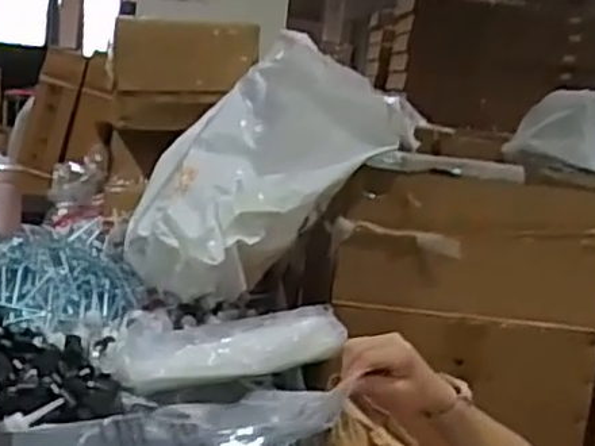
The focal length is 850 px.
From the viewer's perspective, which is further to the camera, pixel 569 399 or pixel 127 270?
pixel 569 399

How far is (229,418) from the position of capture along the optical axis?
92.7 cm

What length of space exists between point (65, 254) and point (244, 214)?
0.29 meters

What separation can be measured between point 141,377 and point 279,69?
78.4 centimetres

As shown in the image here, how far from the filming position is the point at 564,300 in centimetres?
151.3

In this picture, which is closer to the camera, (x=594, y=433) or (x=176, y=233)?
(x=176, y=233)

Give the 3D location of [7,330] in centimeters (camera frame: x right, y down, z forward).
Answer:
(-34.0, 12.6, 98.2)

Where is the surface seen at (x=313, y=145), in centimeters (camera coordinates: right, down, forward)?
(2.8, -13.9, 151.6)

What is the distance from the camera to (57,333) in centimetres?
104.4

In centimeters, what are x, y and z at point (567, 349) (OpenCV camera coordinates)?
(48.6, 22.8, 154.1)

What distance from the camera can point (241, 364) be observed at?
97.3 centimetres

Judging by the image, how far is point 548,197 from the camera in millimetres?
1593

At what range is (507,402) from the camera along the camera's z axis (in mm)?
1569

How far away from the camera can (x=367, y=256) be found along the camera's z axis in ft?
5.26

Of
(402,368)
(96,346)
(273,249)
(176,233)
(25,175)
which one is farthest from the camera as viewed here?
(25,175)

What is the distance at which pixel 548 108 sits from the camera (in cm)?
260.2

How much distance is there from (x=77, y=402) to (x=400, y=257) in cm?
82.0

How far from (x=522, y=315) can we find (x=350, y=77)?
523mm

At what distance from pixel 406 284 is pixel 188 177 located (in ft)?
1.47

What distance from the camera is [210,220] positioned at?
1340 mm

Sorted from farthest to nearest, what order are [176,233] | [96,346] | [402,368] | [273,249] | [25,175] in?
[25,175]
[273,249]
[176,233]
[96,346]
[402,368]

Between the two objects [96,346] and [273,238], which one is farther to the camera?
[273,238]

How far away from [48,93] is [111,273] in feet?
5.29
